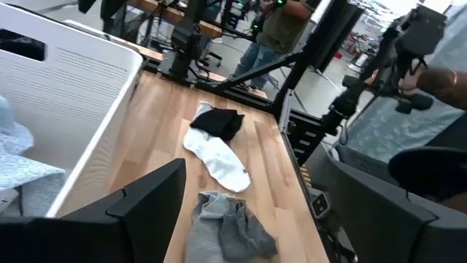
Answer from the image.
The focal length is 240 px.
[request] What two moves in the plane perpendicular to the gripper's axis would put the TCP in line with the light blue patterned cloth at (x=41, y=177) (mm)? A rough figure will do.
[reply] You'd move 170 mm left and 45 mm down.
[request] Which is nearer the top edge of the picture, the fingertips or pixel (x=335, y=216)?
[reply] The fingertips are nearer the top of the picture than pixel (x=335, y=216).
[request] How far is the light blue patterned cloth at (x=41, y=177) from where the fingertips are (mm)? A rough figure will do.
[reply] Something like 189 mm.
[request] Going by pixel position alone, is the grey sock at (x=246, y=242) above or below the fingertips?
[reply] The grey sock at (x=246, y=242) appears below the fingertips in the photo.
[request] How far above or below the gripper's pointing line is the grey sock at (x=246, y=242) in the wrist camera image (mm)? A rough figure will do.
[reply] 219 mm down relative to the gripper axis.
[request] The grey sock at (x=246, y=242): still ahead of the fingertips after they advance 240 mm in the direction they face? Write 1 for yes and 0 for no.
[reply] 0
